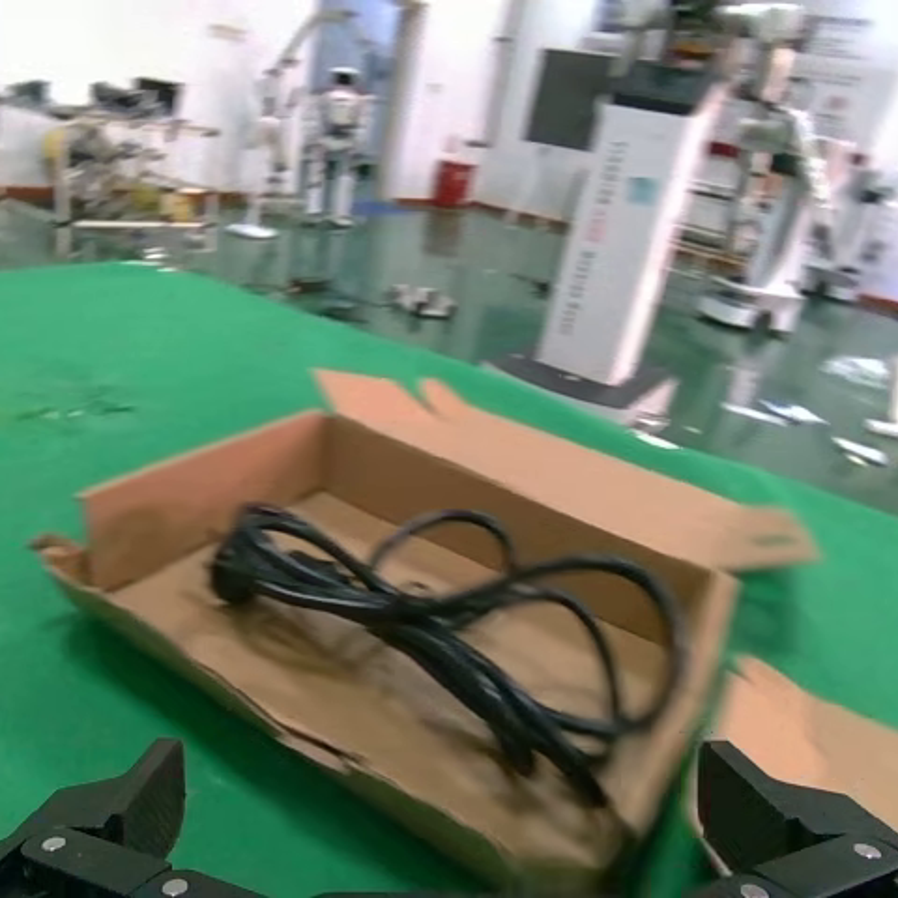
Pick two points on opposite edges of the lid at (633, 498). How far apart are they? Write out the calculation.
Actual span: about 29.8 cm
Edges: (321, 383), (803, 561)
Span in the image = sqrt((803 - 321)^2 + (561 - 383)^2) = 514 px
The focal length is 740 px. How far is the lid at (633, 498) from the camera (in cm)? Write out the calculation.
Distance = focal length * actual span / span in the image = 740 * 29.8 / 514 = 42.9 cm
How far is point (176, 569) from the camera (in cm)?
36.7
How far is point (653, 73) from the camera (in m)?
2.200
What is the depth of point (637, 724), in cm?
26.4
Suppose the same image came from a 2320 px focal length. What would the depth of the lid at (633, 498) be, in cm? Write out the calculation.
Distance = focal length * actual span / span in the image = 2320 * 29.8 / 514 = 134.5 cm
